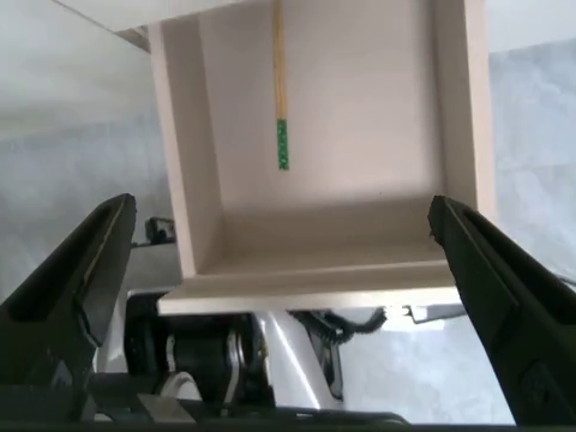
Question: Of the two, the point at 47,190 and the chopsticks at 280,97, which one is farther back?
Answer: The point at 47,190.

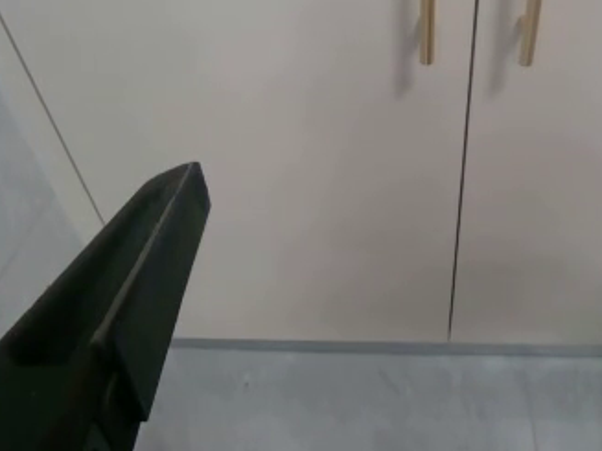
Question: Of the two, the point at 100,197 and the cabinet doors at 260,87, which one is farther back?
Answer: The point at 100,197.

